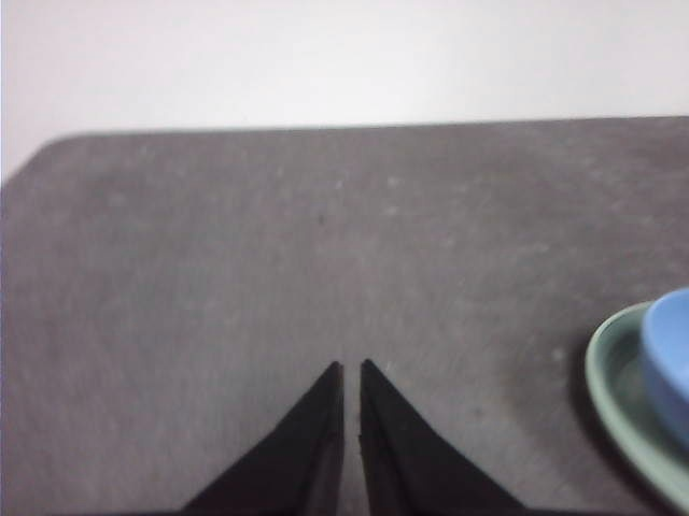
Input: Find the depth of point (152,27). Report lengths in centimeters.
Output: Maybe 62.6 cm.
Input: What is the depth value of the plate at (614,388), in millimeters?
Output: The plate at (614,388) sits about 312 mm away.
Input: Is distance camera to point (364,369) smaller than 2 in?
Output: No
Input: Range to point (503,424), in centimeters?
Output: Somewhere near 29.1 cm.
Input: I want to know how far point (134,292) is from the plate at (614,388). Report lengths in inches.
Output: Best guess: 13.8 in.
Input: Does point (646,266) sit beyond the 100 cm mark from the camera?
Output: No
